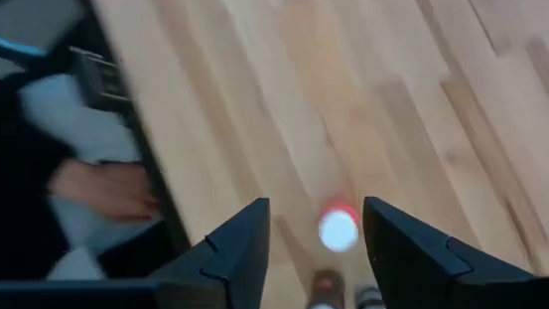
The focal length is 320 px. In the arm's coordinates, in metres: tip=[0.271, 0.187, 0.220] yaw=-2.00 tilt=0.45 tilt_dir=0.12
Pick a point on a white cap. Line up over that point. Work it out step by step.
White cap: at (338, 226)
Going straight down, the gripper lands at: (357, 182)
Gap right in the picture ≈ -0.009 m
Gap up in the picture ≈ -0.027 m
Picture right, in the arm's axes = (cos(yaw), sin(yaw)) = (cos(-2.00), sin(-2.00)) = (-0.416, -0.909)
Picture up, in the arm's axes = (-sin(yaw), cos(yaw)) = (0.909, -0.416)
Move = gap right × picture right + gap up × picture up = -0.009 × (-0.416, -0.909) + (-0.027) × (0.909, -0.416) = (-0.021, 0.019) m
Target = tip + move = (0.271, 0.187) + (-0.021, 0.019) = (0.250, 0.206) m
Length of the move = √((-0.021)² + 0.019²) = 0.028 m
Lined up before moving (within 0.02 m)? 0.028 ≥ 0.02, so no
